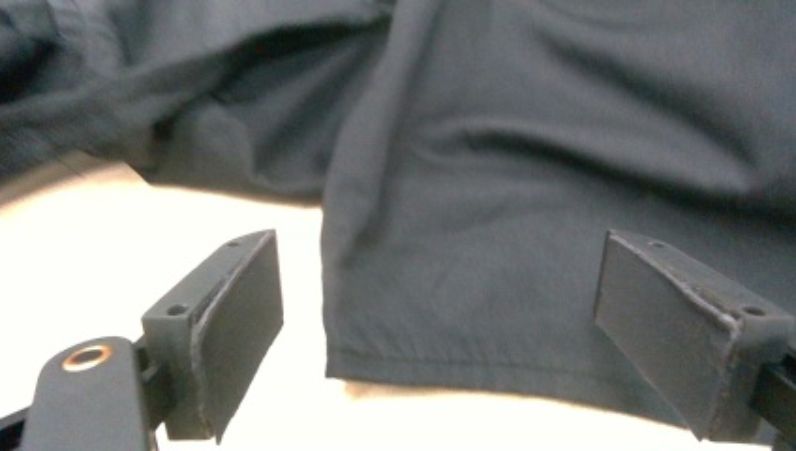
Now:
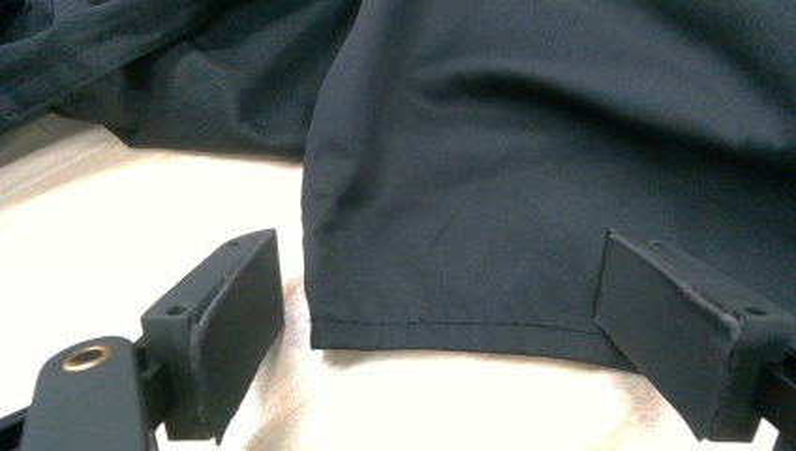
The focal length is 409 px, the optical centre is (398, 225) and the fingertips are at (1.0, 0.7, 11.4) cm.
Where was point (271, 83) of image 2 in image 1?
[283, 137]
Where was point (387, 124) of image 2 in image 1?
[393, 169]
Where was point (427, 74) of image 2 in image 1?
[434, 129]
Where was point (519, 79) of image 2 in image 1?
[518, 135]
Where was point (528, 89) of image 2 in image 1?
[525, 143]
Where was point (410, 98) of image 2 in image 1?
[416, 150]
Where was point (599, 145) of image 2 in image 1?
[588, 194]
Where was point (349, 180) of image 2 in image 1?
[365, 218]
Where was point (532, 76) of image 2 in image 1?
[530, 131]
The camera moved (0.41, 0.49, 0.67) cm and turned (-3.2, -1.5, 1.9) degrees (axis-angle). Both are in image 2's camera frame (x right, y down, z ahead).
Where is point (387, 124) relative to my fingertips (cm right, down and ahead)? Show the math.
Same point in image 1: (393, 169)
Lens distortion: small
Corrected for the turn = (393, 169) rotated by (3.2, 1.5, -1.9) degrees = (401, 146)
Shift in y = 146 - 124 = 22 px
Pixels from centre = 146 - 225 = -79 px
Depth = (focal length * move down - pixels from centre * move ahead) / shift = (409 * 0.49 - (-79) * 0.67) / 22 = (200.41 - (-52.93)) / 22 = 253.34 / 22 = 11.5 cm
Right of the camera = (x - centre x) * depth / focal length = (387 - 398) * 11.5 / 409 = -0.3 cm
Down from the camera = (y - centre y) * depth / focal length = (124 - 225) * 11.5 / 409 = -2.8 cm
Offset = (right, down, depth) - fingertips = (-0.3, -2.8, 11.5) - (1.0, 0.7, 11.4) = (-1.3, -3.5, 0.1) cm
Between the fingers? no
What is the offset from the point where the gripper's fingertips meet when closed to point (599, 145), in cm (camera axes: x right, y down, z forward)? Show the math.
Same point in image 1: (588, 194)
Lens distortion: small
Corrected for the turn = (588, 194) rotated by (3.2, 1.5, -1.9) degrees = (601, 164)
Shift in y = 164 - 145 = 19 px
Pixels from centre = 164 - 225 = -61 px
Depth = (focal length * move down - pixels from centre * move ahead) / shift = (409 * 0.49 - (-61) * 0.67) / 19 = (200.41 - (-40.87)) / 19 = 241.28 / 19 = 12.7 cm
Right of the camera = (x - centre x) * depth / focal length = (599 - 398) * 12.7 / 409 = 6.2 cm
Down from the camera = (y - centre y) * depth / focal length = (145 - 225) * 12.7 / 409 = -2.5 cm
Offset = (right, down, depth) - fingertips = (6.2, -2.5, 12.7) - (1.0, 0.7, 11.4) = (5.2, -3.2, 1.3) cm
Between the fingers? no
